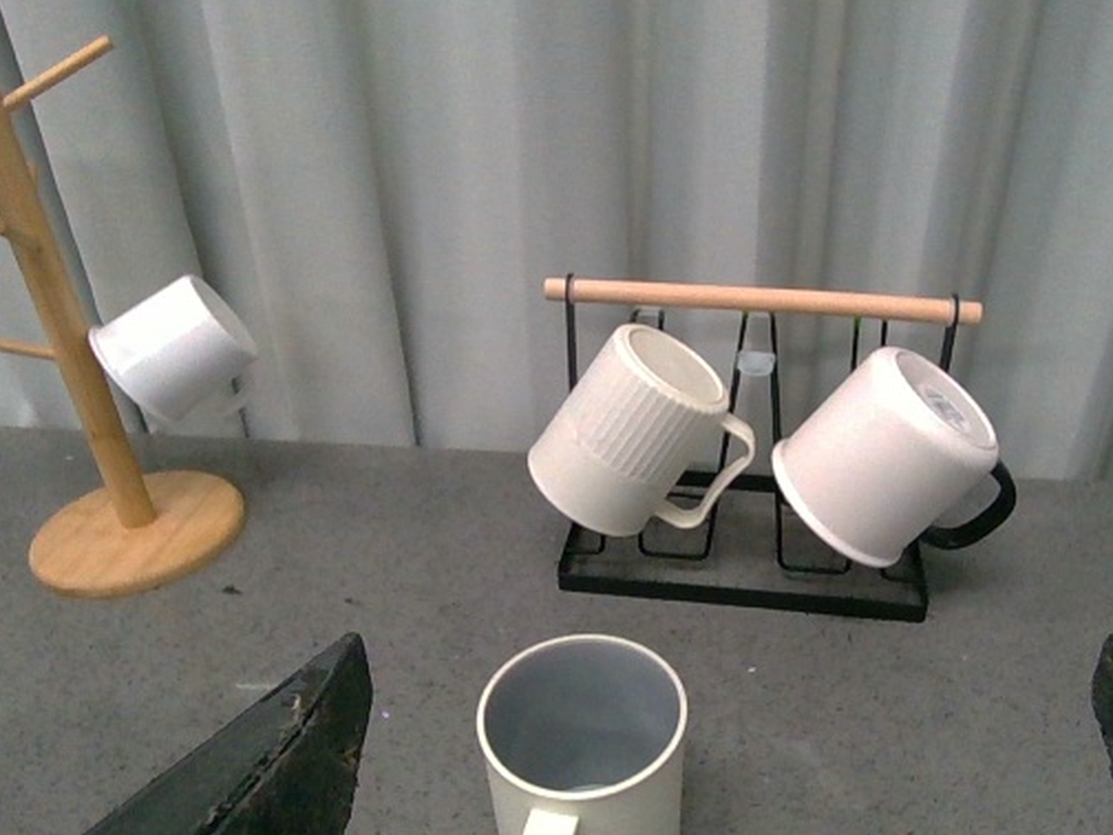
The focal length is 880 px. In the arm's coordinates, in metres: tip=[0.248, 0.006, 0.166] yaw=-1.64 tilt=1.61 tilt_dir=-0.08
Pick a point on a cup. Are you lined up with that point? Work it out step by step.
Cup: at (581, 719)
Spot straight below the gripper: below the picture
Error right in the picture: about -0.042 m
Error up in the picture: about 0.222 m
Picture right, in the arm's axes = (cos(yaw), sin(yaw)) = (cos(-1.64), sin(-1.64)) = (-0.069, -0.998)
Picture up, in the arm's axes = (-sin(yaw), cos(yaw)) = (0.998, -0.069)
Move = error right * picture right + error up * picture up = -0.042 * (-0.069, -0.998) + 0.222 * (0.998, -0.069) = (0.224, 0.027) m
New position = tip + move = (0.248, 0.006) + (0.224, 0.027) = (0.472, 0.033) m
Distance to move = sqrt(0.224^2 + 0.027^2) = 0.226 m
Lined up (within 0.02 m)? 0.226 >= 0.02, so no
